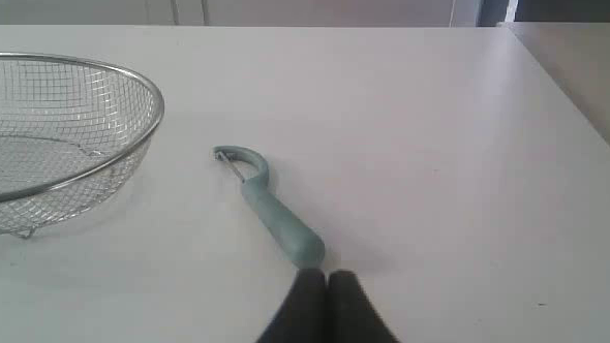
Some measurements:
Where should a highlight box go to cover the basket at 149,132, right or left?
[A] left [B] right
A
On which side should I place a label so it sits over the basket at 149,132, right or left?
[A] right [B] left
B
